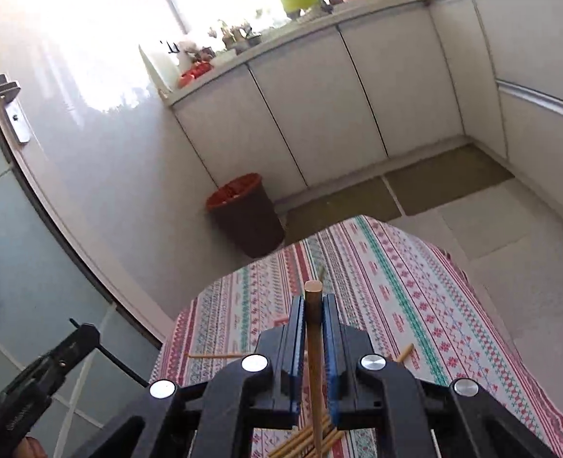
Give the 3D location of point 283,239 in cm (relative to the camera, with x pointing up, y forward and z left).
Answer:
(-4.6, 133.4, -0.7)

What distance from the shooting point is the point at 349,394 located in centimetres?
6.9

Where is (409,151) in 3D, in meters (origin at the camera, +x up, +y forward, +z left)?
(0.369, 1.274, -0.594)

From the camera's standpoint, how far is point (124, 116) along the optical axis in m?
0.914

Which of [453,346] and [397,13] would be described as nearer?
[453,346]

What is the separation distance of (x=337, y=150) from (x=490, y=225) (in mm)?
745

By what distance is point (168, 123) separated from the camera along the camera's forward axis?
1.186m

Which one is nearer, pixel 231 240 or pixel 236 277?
pixel 236 277

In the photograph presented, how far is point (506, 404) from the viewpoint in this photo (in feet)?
0.791

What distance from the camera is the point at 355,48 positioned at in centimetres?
103.5

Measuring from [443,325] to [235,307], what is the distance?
0.452 meters

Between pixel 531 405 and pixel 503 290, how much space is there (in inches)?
19.23

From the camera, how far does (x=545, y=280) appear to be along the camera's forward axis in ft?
1.788

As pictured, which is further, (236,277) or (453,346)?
(236,277)

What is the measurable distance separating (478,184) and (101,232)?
51.32 inches

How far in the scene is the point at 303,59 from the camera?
1084mm

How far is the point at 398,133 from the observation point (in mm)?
1226

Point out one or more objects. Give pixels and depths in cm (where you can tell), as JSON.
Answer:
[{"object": "wooden chopstick", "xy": [315, 377]}, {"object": "patterned table", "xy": [416, 300], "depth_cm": 45.0}]
